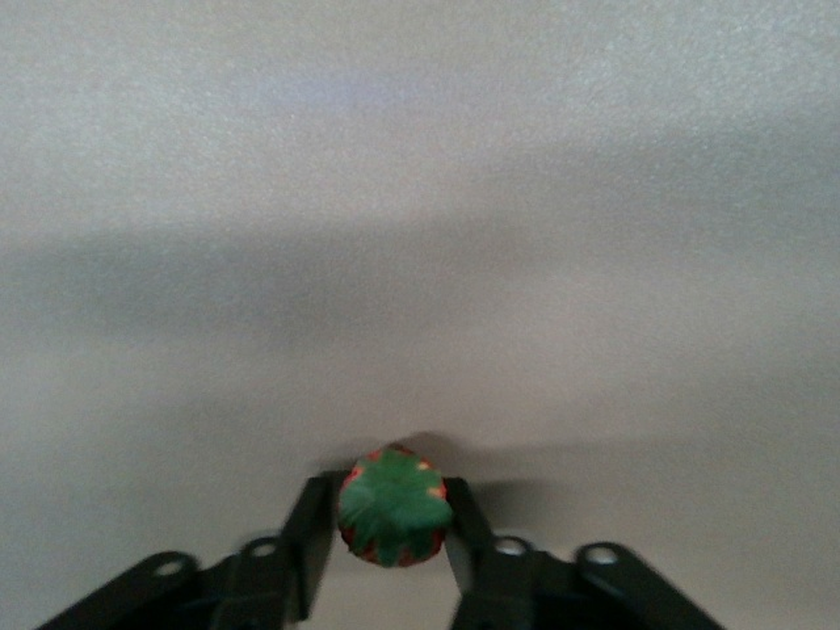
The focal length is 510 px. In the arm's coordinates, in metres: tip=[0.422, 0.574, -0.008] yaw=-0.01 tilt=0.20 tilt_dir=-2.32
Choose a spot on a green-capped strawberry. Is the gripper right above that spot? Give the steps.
Green-capped strawberry: pixel (391, 505)
Where the gripper would land: (389, 501)
Error right in the image: about 0.006 m
Error up in the image: about 0.018 m
Image right, in the arm's axes = (cos(yaw), sin(yaw)) = (cos(-0.01), sin(-0.01)) = (1.000, -0.010)
Image up, in the arm's axes = (-sin(yaw), cos(yaw)) = (0.010, 1.000)
Move = error right * image right + error up * image up = 0.006 * (1.000, -0.010) + 0.018 * (0.010, 1.000) = (0.006, 0.018) m
Target = tip + move = (0.422, 0.574) + (0.006, 0.018) = (0.428, 0.592) m
Distance to move = sqrt(0.006^2 + 0.018^2) = 0.019 m
Lined up (within 0.02 m)? 0.019 < 0.02, so yes
